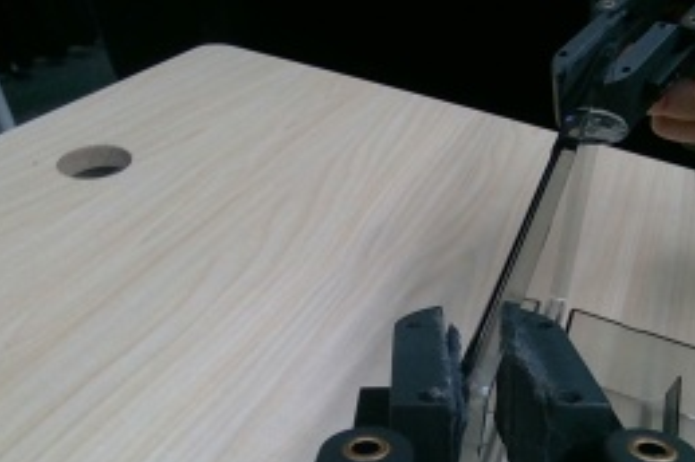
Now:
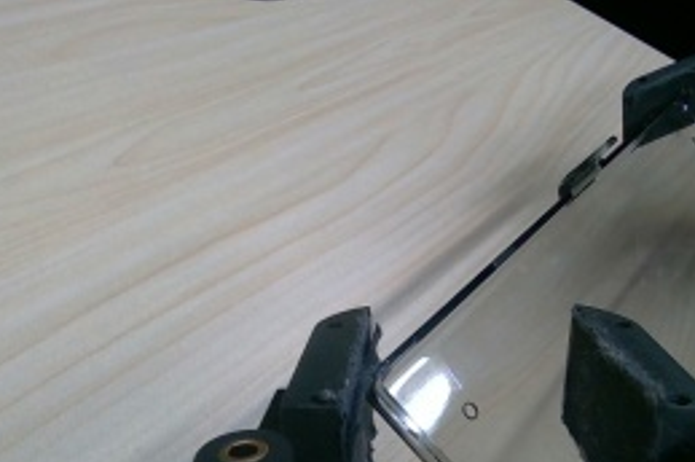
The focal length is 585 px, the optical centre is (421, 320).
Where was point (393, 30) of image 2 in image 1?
[218, 165]
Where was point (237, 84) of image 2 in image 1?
[93, 254]
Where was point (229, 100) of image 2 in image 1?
[88, 270]
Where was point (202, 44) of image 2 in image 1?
[62, 230]
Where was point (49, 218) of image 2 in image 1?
out of view
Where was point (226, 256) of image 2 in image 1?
[96, 390]
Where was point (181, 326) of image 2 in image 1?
[68, 450]
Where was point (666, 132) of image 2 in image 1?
moved
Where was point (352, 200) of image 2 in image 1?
[190, 318]
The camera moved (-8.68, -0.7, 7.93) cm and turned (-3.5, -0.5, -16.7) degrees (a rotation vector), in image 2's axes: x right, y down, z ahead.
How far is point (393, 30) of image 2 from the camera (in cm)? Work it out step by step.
Same point in image 1: (218, 165)
Lens distortion: small
Without the rotation = (218, 165) rotated by (3.5, 0.5, 16.7) degrees = (279, 75)
Shift in x = 279 - 393 = -114 px
Pixels from centre = 279 - 421 = -142 px
Depth = (focal length * move right - pixels from centre * move ahead) / shift = (585 * (-8.68) - (-142) * 7.93) / (-114) = (-5077.8 - (-1126.06)) / (-114) = -3951.74 / (-114) = 34.7 cm
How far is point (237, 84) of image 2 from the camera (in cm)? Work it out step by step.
Same point in image 1: (93, 254)
Lens distortion: small
Without the rotation = (93, 254) rotated by (3.5, 0.5, 16.7) degrees = (133, 126)
Shift in x = 133 - 237 = -104 px
Pixels from centre = 133 - 421 = -288 px
Depth = (focal length * move right - pixels from centre * move ahead) / shift = (585 * (-8.68) - (-288) * 7.93) / (-104) = (-5077.8 - (-2283.84)) / (-104) = -2793.96 / (-104) = 26.9 cm
